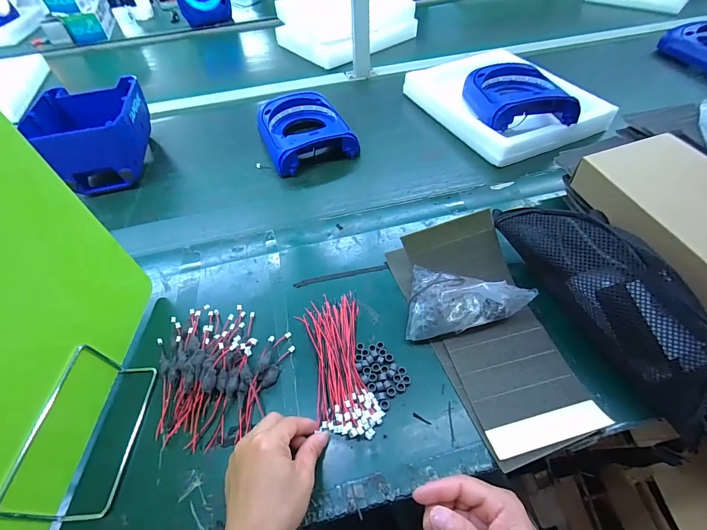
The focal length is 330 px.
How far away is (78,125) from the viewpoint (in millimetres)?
593

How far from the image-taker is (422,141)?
691mm

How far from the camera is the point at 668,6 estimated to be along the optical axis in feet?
3.06

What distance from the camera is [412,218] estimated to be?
1.801ft

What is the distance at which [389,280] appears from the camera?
1.548ft

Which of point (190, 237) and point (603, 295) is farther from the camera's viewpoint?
point (190, 237)

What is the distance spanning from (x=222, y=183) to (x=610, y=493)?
0.98m

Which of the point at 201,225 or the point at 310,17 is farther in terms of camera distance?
the point at 310,17

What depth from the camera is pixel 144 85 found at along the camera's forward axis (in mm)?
1211

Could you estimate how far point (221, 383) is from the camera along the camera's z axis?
1.228 ft

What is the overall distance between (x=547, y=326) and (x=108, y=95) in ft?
2.81

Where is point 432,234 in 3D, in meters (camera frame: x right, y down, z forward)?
(0.109, -0.042, 0.457)

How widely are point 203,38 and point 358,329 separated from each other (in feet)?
4.04

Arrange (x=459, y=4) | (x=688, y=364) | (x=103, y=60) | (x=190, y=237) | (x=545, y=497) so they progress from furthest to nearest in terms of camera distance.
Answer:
1. (x=459, y=4)
2. (x=103, y=60)
3. (x=545, y=497)
4. (x=190, y=237)
5. (x=688, y=364)

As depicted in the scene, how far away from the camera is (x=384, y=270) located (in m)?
0.48

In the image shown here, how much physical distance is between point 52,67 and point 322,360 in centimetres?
124.3

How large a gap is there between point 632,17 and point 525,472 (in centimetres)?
132.0

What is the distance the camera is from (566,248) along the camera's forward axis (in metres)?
0.39

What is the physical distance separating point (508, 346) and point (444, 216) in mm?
234

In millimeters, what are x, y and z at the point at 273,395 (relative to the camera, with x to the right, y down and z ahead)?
(-92, 150, 380)

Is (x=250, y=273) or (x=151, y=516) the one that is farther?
(x=250, y=273)

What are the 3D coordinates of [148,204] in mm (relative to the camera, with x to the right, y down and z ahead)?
(-383, -114, 620)

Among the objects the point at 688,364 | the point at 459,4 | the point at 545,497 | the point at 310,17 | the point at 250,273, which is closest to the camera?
the point at 688,364
